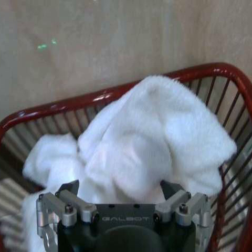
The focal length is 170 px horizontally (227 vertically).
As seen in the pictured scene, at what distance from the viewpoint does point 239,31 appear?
248mm

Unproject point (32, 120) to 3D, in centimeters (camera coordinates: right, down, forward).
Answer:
(-15.5, -0.6, 26.7)

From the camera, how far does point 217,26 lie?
0.775ft

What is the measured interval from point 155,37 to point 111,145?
0.124 meters

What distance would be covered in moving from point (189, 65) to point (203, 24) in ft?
0.150

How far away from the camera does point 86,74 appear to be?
0.826ft

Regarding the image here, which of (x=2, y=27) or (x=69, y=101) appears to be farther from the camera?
(x=69, y=101)

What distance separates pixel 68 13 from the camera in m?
0.198

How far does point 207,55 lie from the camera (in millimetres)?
259

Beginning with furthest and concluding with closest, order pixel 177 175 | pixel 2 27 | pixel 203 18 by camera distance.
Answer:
pixel 177 175, pixel 203 18, pixel 2 27

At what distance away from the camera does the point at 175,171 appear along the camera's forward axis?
0.256m

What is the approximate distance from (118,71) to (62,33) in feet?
0.287

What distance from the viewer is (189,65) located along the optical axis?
10.44 inches

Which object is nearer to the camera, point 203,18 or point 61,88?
point 203,18

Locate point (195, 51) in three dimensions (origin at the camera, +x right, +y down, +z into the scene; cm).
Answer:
(9.9, -8.1, 25.3)

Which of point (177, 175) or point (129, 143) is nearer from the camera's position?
point (129, 143)

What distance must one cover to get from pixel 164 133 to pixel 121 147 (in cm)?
6.9

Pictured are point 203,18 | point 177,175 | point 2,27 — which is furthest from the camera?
point 177,175

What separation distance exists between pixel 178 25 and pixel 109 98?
11.8 centimetres

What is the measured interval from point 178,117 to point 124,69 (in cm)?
9.5

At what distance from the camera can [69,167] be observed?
26.5cm

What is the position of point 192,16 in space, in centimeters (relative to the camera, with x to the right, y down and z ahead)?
(8.4, -10.5, 22.3)

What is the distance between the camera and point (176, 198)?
14.9 centimetres
